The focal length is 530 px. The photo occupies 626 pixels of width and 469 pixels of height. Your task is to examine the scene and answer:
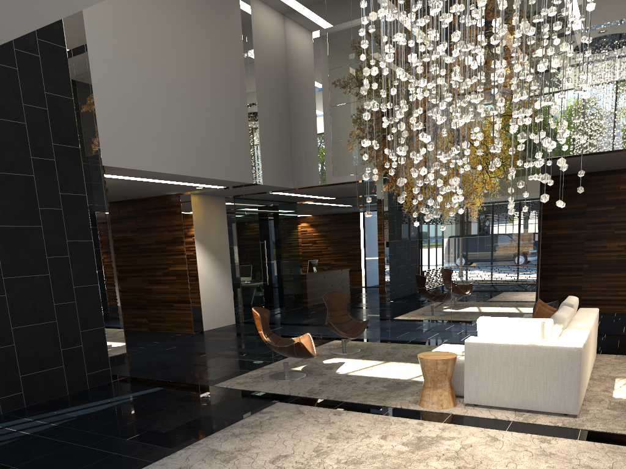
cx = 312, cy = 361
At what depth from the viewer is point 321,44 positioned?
31.7 feet

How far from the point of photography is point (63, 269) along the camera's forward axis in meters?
6.40

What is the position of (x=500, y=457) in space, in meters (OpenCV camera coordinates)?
(1.43, 0.73, 4.00)

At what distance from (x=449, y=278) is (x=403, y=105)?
641 cm

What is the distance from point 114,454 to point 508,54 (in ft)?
24.1

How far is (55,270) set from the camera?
20.7ft

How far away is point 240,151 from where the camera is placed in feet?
29.9

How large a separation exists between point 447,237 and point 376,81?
274cm

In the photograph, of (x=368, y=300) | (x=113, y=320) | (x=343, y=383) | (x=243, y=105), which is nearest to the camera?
(x=343, y=383)

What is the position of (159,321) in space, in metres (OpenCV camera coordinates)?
(-3.31, -0.85, 11.38)

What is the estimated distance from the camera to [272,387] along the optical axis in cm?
635

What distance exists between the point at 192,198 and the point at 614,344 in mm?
8070

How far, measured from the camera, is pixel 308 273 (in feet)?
48.9

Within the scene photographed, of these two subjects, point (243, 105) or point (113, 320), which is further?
point (243, 105)

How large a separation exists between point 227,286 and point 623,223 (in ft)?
26.9

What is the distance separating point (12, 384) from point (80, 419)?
3.62ft

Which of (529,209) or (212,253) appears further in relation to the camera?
(212,253)

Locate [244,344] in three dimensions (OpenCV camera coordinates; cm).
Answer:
(-122, -30, 942)

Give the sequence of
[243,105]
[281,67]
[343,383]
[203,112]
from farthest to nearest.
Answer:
[281,67], [243,105], [203,112], [343,383]

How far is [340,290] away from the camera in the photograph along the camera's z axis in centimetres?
1639

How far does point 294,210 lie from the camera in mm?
13915

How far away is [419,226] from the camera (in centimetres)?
854

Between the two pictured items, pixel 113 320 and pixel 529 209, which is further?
pixel 529 209
